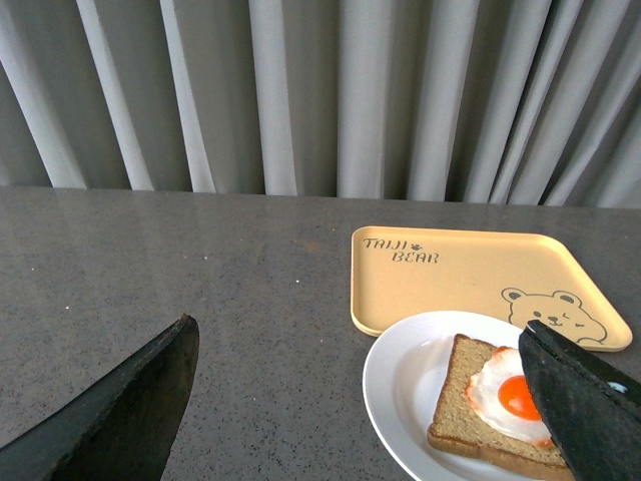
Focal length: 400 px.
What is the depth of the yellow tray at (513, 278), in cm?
48.1
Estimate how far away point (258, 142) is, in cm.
70.4
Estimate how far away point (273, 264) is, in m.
0.55
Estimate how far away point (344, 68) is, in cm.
59.9
